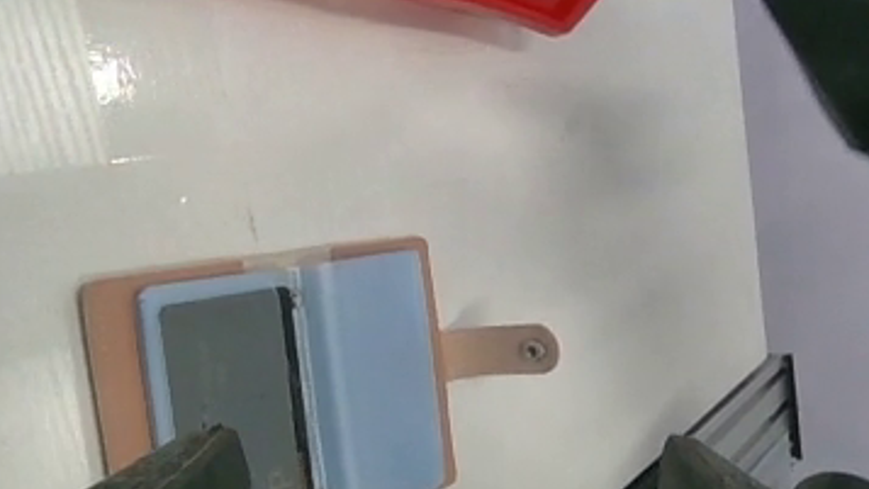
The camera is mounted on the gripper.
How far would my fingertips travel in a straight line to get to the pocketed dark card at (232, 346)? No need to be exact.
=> 17 cm.
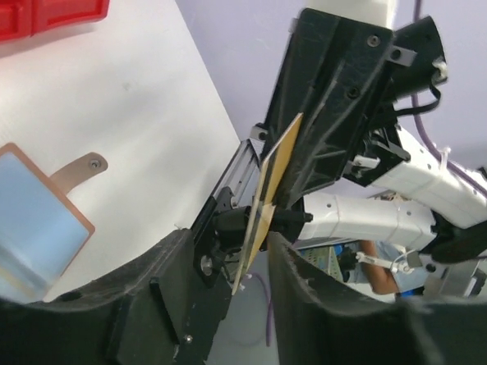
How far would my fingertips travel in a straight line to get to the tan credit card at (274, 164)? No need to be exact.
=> 4 cm.
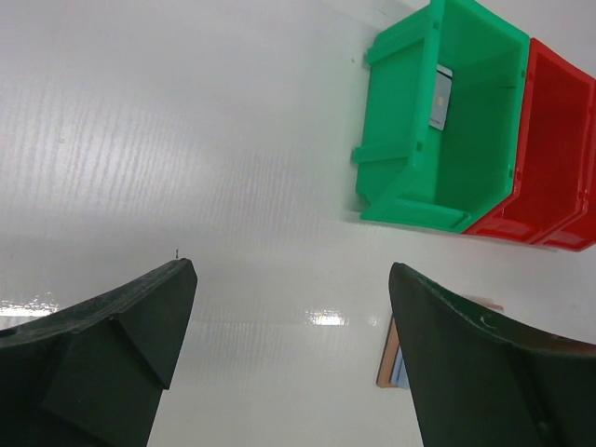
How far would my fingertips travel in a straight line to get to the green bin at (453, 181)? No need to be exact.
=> 27 cm.
